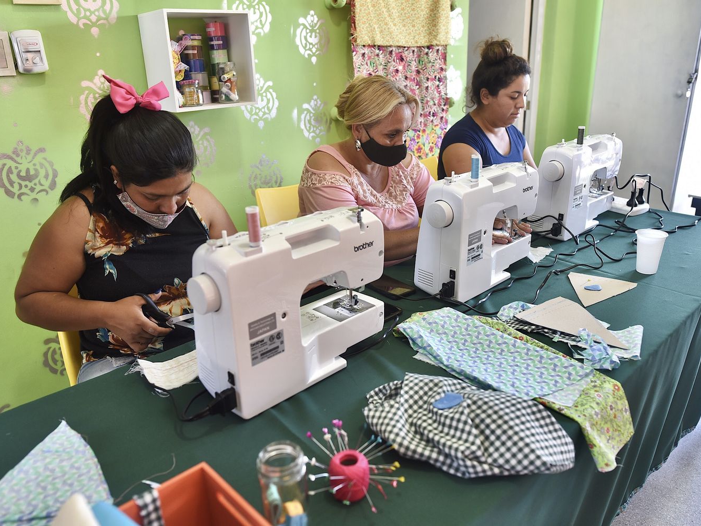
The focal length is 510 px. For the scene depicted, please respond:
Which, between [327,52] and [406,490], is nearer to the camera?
[406,490]

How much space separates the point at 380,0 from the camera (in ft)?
9.16

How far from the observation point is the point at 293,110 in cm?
266

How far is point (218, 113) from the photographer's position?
7.79 feet

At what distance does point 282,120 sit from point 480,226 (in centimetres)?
152

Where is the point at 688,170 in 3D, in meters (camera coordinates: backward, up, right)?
(-3.86, 0.71, 2.57)

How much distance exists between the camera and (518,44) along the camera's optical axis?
13.2 ft

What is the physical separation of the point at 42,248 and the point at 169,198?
35 centimetres

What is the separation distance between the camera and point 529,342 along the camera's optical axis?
1.19m

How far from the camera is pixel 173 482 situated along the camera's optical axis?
711mm

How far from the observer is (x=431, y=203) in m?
1.43

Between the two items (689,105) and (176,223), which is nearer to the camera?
(176,223)

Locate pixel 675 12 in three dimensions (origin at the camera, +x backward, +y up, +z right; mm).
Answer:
(-3523, 1738, 2255)

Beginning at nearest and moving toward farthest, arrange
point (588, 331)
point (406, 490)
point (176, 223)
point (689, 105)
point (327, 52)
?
1. point (406, 490)
2. point (588, 331)
3. point (176, 223)
4. point (327, 52)
5. point (689, 105)

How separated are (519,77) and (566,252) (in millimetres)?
824

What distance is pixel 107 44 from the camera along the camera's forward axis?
203cm

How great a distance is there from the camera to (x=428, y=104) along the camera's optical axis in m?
3.27

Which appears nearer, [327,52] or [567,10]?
[327,52]

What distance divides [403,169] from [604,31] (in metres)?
2.90

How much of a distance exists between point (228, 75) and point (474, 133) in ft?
3.62

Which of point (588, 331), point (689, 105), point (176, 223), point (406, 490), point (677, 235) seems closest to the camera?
point (406, 490)

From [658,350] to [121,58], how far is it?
2.14 metres

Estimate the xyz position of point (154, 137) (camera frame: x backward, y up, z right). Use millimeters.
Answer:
(-1308, 318, -496)
